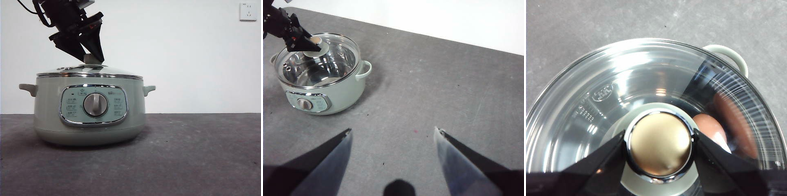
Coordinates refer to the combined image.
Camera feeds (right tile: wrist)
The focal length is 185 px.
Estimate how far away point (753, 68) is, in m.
0.365
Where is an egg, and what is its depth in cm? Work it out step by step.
Pixel: (710, 127)
Edge pixels: (695, 116), (726, 139)
Apparent size = √((726 - 695)² + (139 - 116)²) = 39 px
Physical size ≈ 4.9 cm
Depth = focal length × physical size / apparent size = 185 × 4.9 / 39 = 23.2 cm
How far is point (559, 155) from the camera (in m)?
0.190
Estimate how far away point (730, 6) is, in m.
0.421
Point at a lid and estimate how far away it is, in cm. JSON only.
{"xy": [607, 93], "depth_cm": 21.8}
